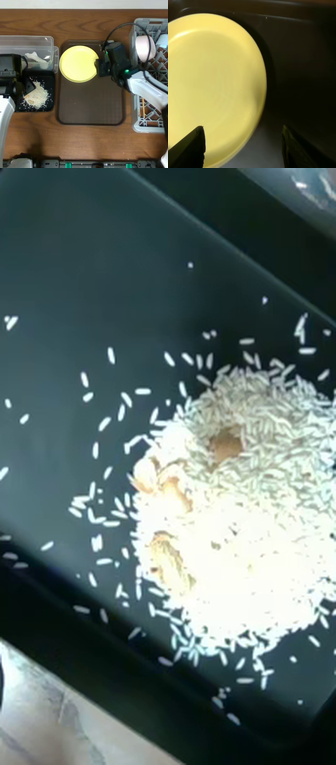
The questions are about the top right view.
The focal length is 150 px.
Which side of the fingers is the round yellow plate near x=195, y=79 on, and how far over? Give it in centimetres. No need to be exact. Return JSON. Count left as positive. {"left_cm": 6}
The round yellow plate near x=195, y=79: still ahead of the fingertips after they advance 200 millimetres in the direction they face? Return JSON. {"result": false}
